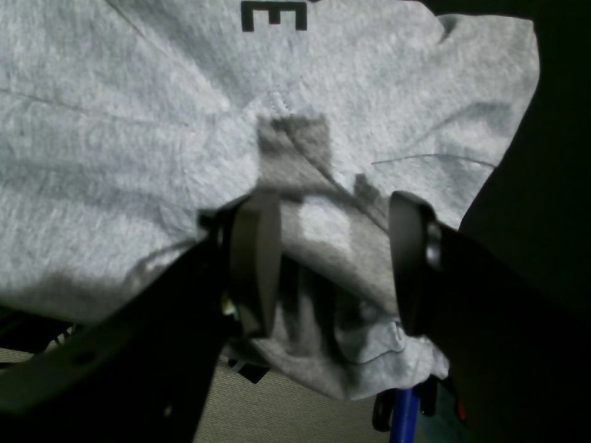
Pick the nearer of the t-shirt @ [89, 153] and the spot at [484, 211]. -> t-shirt @ [89, 153]
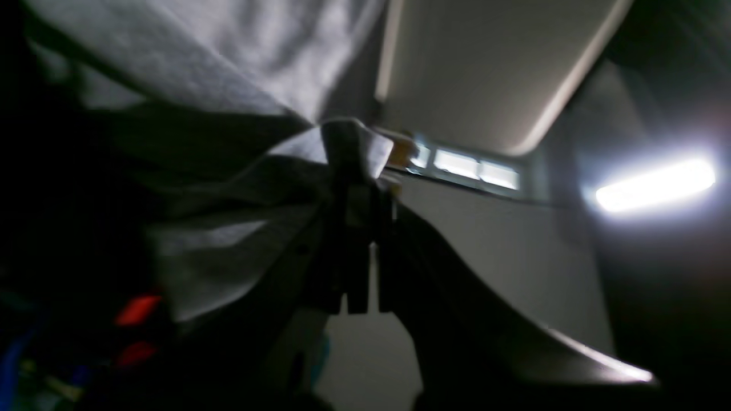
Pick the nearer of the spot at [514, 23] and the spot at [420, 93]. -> spot at [514, 23]
